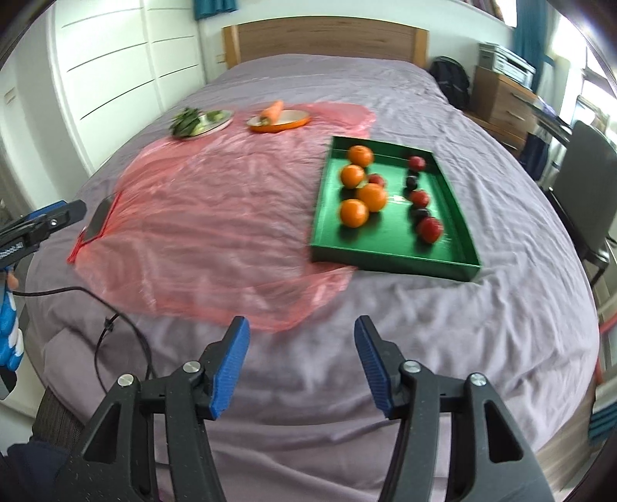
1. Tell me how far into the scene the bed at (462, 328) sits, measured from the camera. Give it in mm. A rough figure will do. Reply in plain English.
It's roughly 208 mm from the lens.
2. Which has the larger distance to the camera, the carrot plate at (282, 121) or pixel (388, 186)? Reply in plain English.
Looks like the carrot plate at (282, 121).
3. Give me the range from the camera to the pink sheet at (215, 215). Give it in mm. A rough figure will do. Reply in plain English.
Roughly 343 mm from the viewpoint.
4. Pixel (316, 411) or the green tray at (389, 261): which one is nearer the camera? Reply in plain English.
I'd say pixel (316, 411).
